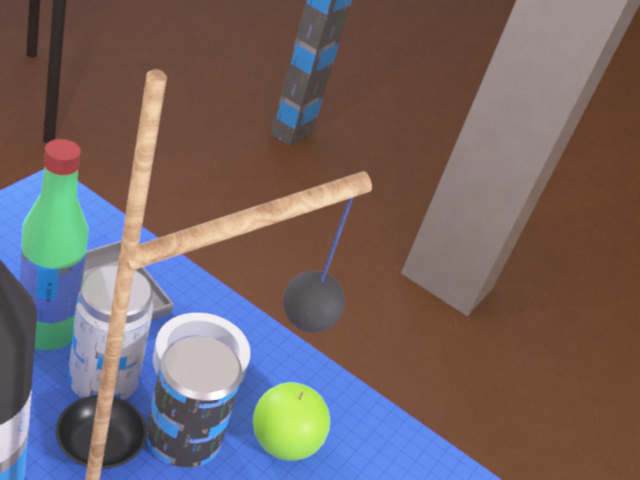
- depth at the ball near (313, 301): 25.2 inches.
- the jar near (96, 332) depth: 32.7 inches.
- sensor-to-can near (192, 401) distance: 31.6 inches.
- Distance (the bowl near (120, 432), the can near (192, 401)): 4.6 inches.
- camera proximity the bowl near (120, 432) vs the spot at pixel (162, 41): The bowl near (120, 432).
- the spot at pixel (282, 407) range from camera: 34.2 inches.
